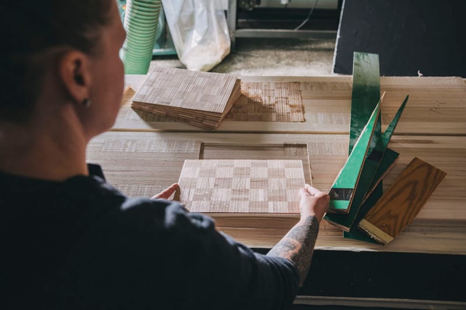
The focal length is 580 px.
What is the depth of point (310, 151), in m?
1.794
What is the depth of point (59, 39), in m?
1.053
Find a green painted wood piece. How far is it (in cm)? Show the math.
Position in the image: (362, 181)
Edges: (342, 228), (382, 96)
Apparent span = √((382 - 342)² + (228 - 96)²) = 138 px
Physical span ≈ 39.2 cm
Depth = focal length × physical span / apparent span = 580 × 39.2 / 138 = 164.8 cm
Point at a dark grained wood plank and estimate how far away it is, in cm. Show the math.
Position in the image: (402, 201)
Edges: (370, 236), (433, 166)
Apparent span = √((433 - 370)² + (236 - 166)²) = 94 px
Physical span ≈ 26.1 cm
Depth = focal length × physical span / apparent span = 580 × 26.1 / 94 = 161.0 cm
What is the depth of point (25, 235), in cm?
105.6
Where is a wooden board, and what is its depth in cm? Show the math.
Position in the image: (241, 186)
Edges: (179, 185), (303, 186)
Apparent span = √((303 - 179)² + (186 - 185)²) = 124 px
Physical span ≈ 34.9 cm
Depth = focal length × physical span / apparent span = 580 × 34.9 / 124 = 163.2 cm
